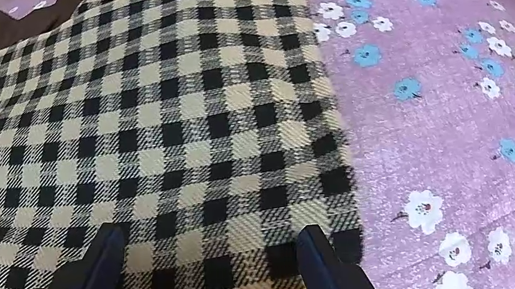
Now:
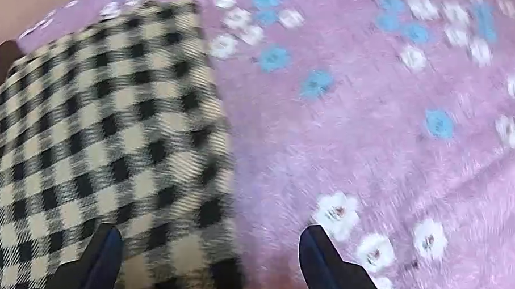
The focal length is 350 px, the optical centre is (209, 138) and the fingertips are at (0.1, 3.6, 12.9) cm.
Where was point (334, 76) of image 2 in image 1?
[422, 85]
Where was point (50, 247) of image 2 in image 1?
[119, 193]
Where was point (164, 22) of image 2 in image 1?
out of view
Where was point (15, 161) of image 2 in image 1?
[87, 95]
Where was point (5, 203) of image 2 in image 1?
[68, 137]
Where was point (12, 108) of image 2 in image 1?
[89, 40]
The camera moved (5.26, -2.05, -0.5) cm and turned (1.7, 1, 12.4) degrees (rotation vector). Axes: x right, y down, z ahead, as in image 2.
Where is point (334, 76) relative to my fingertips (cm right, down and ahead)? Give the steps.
Same point in image 1: (422, 85)
Lens distortion: too large to triangulate
Depth ≈ 21.9 cm
Right of the camera ≈ 8.2 cm
Down from the camera ≈ -4.1 cm
Offset = (right, down, depth) - fingertips = (8.2, -4.1, 21.9) - (0.1, 3.6, 12.9) = (8.1, -7.7, 9.0) cm
Would closing now pinch that exact spot? no
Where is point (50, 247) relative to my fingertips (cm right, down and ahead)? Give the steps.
Same point in image 1: (119, 193)
Lens distortion: too large to triangulate
Depth ≈ 19.2 cm
Right of the camera ≈ -9.8 cm
Down from the camera ≈ 6.7 cm
Offset = (right, down, depth) - fingertips = (-9.8, 6.7, 19.2) - (0.1, 3.6, 12.9) = (-9.9, 3.1, 6.3) cm
Would closing now pinch that exact spot? no
